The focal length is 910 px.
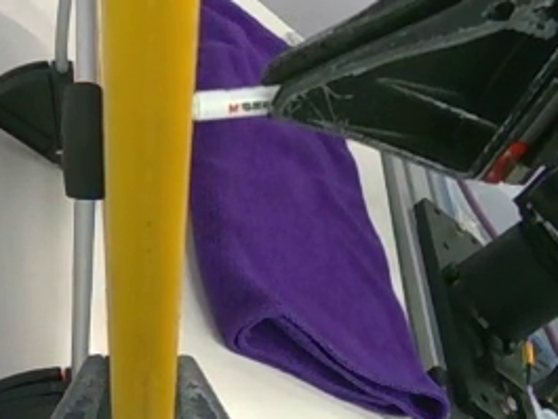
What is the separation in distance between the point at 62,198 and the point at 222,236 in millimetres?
79

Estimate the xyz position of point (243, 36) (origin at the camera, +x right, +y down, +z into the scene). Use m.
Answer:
(-0.025, -0.107, 0.575)

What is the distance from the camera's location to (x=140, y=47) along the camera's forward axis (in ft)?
0.221

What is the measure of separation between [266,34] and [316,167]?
10.6 centimetres

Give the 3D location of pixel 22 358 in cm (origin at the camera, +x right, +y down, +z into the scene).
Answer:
(-9.0, 5.2, 30.4)

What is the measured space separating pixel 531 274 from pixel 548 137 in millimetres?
246

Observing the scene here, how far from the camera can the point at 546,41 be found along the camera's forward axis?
321 millimetres

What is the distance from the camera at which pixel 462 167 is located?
349 millimetres

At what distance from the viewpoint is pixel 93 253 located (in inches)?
14.53

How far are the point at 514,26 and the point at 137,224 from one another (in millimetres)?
261

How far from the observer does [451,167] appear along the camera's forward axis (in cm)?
34.8

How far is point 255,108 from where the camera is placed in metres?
0.328

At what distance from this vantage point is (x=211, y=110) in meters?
0.323

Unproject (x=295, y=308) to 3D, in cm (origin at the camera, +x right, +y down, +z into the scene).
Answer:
(0.6, 4.6, 42.0)

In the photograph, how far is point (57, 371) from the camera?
0.297m

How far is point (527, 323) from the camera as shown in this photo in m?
0.584
